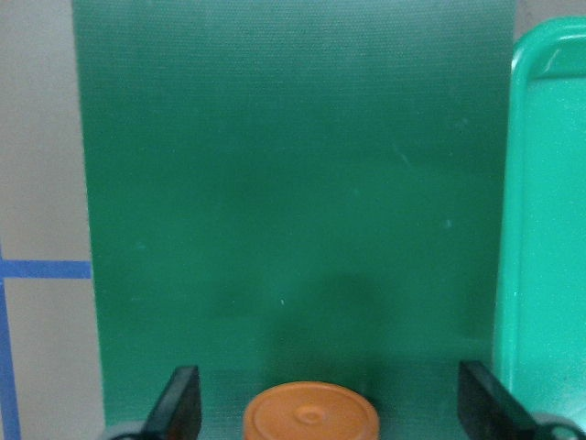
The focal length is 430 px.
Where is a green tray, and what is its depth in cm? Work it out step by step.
Location: (540, 353)
Endpoints: (540, 26), (540, 412)
Span in pixels = 412 - 26 = 386 px
True span: about 20.2 cm
Depth = focal length * true span / span in pixels = 430 * 20.2 / 386 = 22.5 cm
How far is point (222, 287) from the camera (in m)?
0.162
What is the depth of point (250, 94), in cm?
15.3
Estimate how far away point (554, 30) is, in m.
0.186
